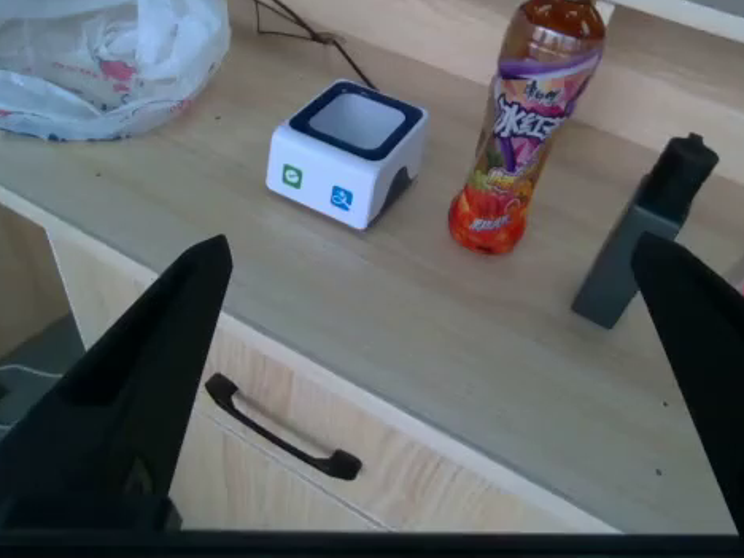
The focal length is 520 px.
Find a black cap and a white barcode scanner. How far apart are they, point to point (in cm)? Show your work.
Black cap: at (678, 177), depth ≈ 32.3 cm
White barcode scanner: at (347, 153), depth ≈ 39.9 cm
Gap across the image ≈ 21.6 cm
Depth gap = 39.9 - 32.3 = 7.6 cm
Straight-line distance = sqrt(gap across the image^2 + depth gap^2) = sqrt(21.6^2 + 7.6^2) = 22.9 cm
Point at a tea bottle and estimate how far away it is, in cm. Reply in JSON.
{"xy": [523, 129], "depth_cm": 35.5}
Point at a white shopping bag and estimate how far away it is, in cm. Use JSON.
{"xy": [65, 58], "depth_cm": 55.0}
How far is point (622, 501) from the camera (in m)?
0.298
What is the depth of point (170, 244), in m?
0.383
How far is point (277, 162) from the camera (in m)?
0.421
